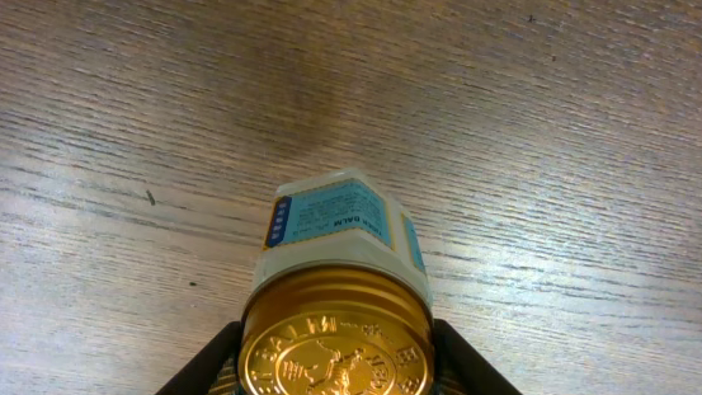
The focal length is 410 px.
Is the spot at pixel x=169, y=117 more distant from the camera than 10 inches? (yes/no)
No
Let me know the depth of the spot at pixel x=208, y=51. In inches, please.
4.8 inches
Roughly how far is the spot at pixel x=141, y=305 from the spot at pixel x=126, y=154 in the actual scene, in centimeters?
7.5 centimeters
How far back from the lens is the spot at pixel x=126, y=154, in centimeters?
13.8 centimeters
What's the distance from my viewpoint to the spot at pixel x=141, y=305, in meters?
0.178 meters
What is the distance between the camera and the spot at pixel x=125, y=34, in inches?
4.6 inches
